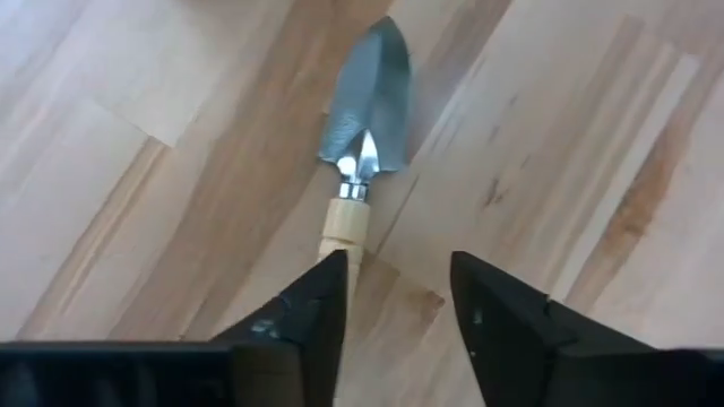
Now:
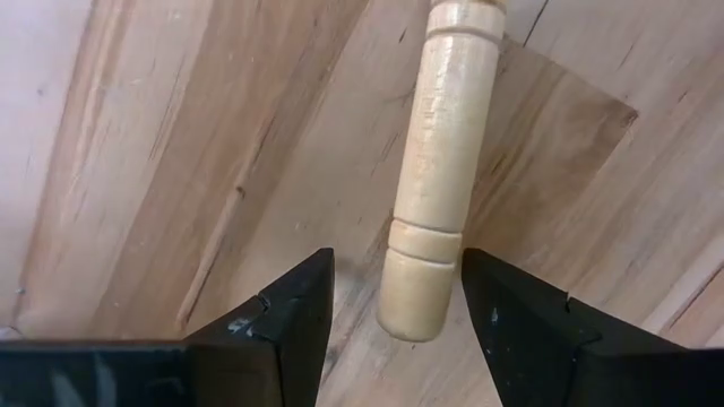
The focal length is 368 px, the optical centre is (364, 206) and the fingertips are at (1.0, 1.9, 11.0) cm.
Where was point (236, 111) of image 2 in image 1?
[188, 283]
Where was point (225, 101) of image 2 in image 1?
[181, 277]
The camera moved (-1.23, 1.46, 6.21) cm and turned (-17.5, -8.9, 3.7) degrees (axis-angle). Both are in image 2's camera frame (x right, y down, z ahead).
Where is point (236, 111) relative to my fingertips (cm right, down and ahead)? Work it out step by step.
Match in image 1: (188, 283)
Lens distortion: small
Without the rotation = (188, 283) rotated by (17.5, 8.9, -3.7) degrees = (258, 177)
Parallax in y = 177 - 111 = 66 px
Pixels from centre = 177 - 206 = -29 px
Depth = (focal length * move down - pixels from centre * move ahead) / parallax = (368 * 1.46 - (-29) * 6.21) / 66 = (537.28 - (-180.09)) / 66 = 717.37 / 66 = 10.9 cm
Right of the camera = (x - centre x) * depth / focal length = (236 - 364) * 10.9 / 368 = -3.8 cm
Down from the camera = (y - centre y) * depth / focal length = (111 - 206) * 10.9 / 368 = -2.8 cm
From the fingertips = (right, down, depth) - fingertips = (-3.8, -2.8, 10.9) - (1.0, 1.9, 11.0) = (-4.8, -4.7, -0.1) cm
Between the fingers? no
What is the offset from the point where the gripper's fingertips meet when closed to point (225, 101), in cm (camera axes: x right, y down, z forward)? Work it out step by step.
Match in image 1: (181, 277)
Lens distortion: small
Without the rotation = (181, 277) rotated by (17.5, 8.9, -3.7) degrees = (251, 172)
Parallax in y = 172 - 101 = 71 px
Pixels from centre = 172 - 206 = -34 px
Depth = (focal length * move down - pixels from centre * move ahead) / parallax = (368 * 1.46 - (-34) * 6.21) / 71 = (537.28 - (-211.14)) / 71 = 748.42 / 71 = 10.5 cm
Right of the camera = (x - centre x) * depth / focal length = (225 - 364) * 10.5 / 368 = -4.0 cm
Down from the camera = (y - centre y) * depth / focal length = (101 - 206) * 10.5 / 368 = -3.0 cm
From the fingertips = (right, down, depth) - fingertips = (-4.0, -3.0, 10.5) - (1.0, 1.9, 11.0) = (-5.0, -4.9, -0.5) cm
Between the fingers? no
